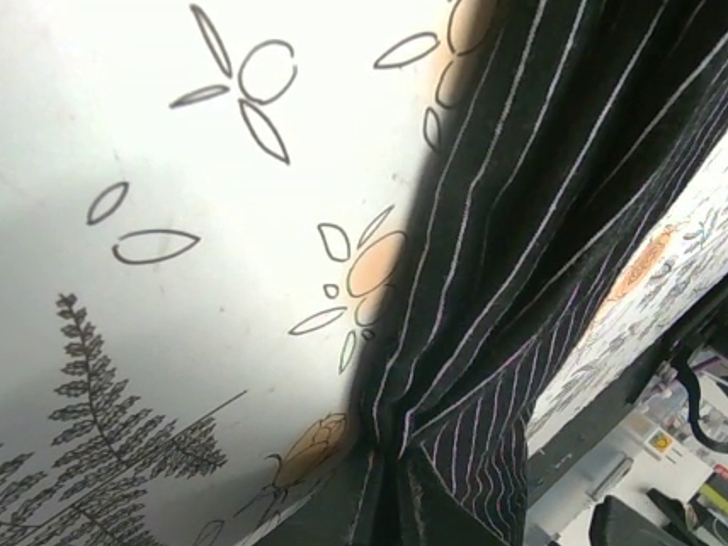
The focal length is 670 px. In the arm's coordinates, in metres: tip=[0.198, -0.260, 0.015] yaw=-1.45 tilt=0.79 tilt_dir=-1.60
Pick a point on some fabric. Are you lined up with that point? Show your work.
Fabric: pixel (623, 63)
Spot straight below the gripper: (373, 440)
Gap right in the picture ~ 0.046 m
Gap up in the picture ~ 0.075 m
Picture right, in the arm's axes = (cos(yaw), sin(yaw)) = (cos(-1.45), sin(-1.45)) = (0.121, -0.993)
Picture up, in the arm's axes = (-sin(yaw), cos(yaw)) = (0.993, 0.121)
Move = gap right * picture right + gap up * picture up = 0.046 * (0.121, -0.993) + 0.075 * (0.993, 0.121) = (0.080, -0.037) m
Goal = tip + move = (0.198, -0.260) + (0.080, -0.037) = (0.278, -0.297) m
Length of the move = sqrt(0.080**2 + (-0.037)**2) = 0.088 m
Lined up (within 0.02 m)? 0.088 >= 0.02, so no
